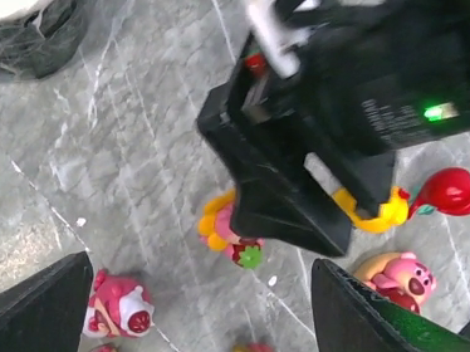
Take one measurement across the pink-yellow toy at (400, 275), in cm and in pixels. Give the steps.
Physical span: about 4.6 cm
Edge pixels: (372, 258), (429, 294)
Apparent span = sqrt((429 - 372)^2 + (294 - 258)^2) = 67 px
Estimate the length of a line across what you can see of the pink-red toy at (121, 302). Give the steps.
Physical span: about 3.6 cm
Edge pixels: (115, 335), (127, 276)
Apparent span = sqrt((127 - 115)^2 + (335 - 276)^2) = 60 px
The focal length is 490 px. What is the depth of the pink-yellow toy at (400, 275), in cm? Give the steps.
Depth = focal length * physical span / apparent span = 490 * 4.6 / 67 = 33.6 cm
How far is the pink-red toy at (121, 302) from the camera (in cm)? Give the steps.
Depth = focal length * physical span / apparent span = 490 * 3.6 / 60 = 29.4 cm
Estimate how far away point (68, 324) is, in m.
0.132
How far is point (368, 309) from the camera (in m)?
0.099
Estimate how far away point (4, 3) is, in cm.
23.9
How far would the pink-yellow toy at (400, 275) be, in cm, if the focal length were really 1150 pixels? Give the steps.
Depth = focal length * physical span / apparent span = 1150 * 4.6 / 67 = 79.0 cm
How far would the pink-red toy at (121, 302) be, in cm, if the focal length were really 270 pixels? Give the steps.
Depth = focal length * physical span / apparent span = 270 * 3.6 / 60 = 16.2 cm
